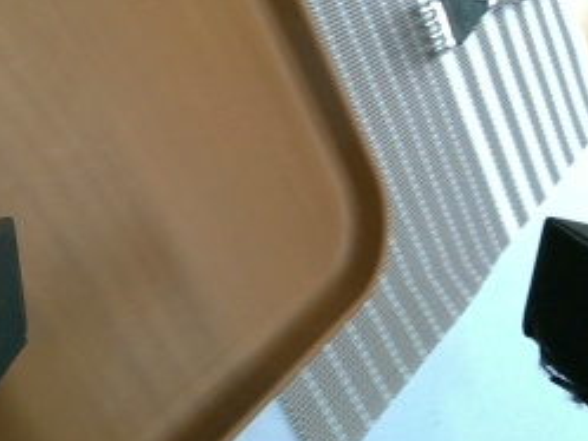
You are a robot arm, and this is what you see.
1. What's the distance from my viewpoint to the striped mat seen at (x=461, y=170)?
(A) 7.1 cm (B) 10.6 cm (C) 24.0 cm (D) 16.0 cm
(C)
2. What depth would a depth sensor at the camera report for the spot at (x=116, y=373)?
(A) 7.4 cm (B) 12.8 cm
(B)
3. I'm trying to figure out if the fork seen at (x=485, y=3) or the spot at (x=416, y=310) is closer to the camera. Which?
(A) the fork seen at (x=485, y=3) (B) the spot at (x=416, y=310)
(B)
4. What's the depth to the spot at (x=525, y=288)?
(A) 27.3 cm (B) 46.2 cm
(A)
